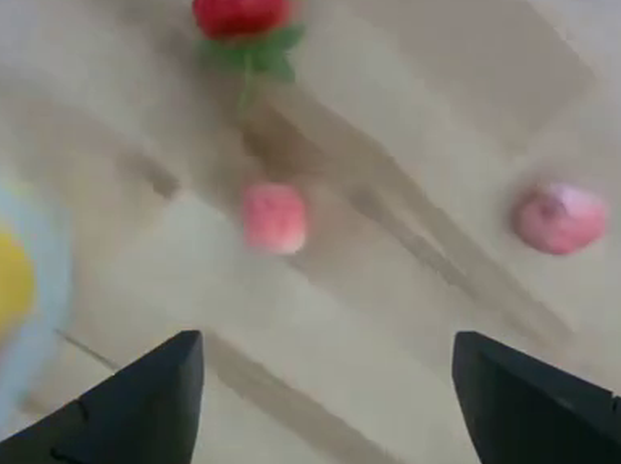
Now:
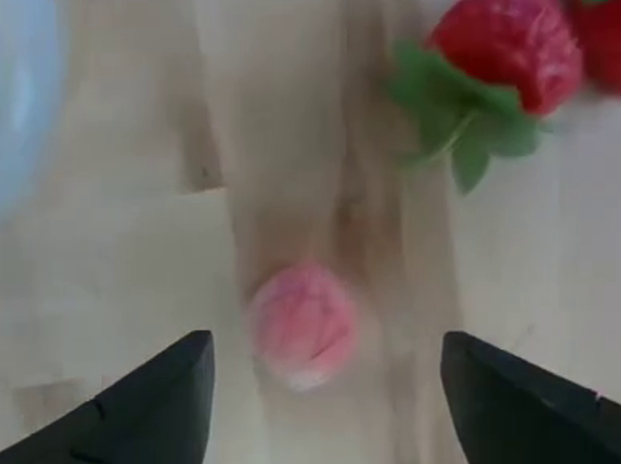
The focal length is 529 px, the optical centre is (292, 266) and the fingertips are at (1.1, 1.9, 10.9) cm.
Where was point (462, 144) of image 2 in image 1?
[257, 64]
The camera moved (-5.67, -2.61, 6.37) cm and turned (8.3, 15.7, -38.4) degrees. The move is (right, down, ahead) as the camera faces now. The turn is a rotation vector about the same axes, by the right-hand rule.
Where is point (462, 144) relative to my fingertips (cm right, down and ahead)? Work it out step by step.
Match in image 1: (257, 64)
Lens distortion: small
With the camera's turn undone = (257, 64) rotated by (-8.3, -15.7, 38.4) degrees = (230, 114)
Disparity in x = 230 − 462 = -232 px
Pixels from centre = 230 − 292 = -62 px
Depth = (focal length × move right − pixels from centre × move ahead) / disparity = (529 × (-5.67) − (-62) × 6.37) / (-232) = (-2999.43 − (-394.94)) / (-232) = -2604.49 / (-232) = 11.2 cm
Right of the camera = (x − centre x) × depth / focal length = (462 − 292) × 11.2 / 529 = 3.6 cm
Down from the camera = (y − centre y) × depth / focal length = (144 − 266) × 11.2 / 529 = -2.6 cm
From the fingertips = (right, down, depth) − fingertips = (3.6, -2.6, 11.2) − (1.1, 1.9, 10.9) = (2.5, -4.5, 0.3) cm
Between the fingers? no
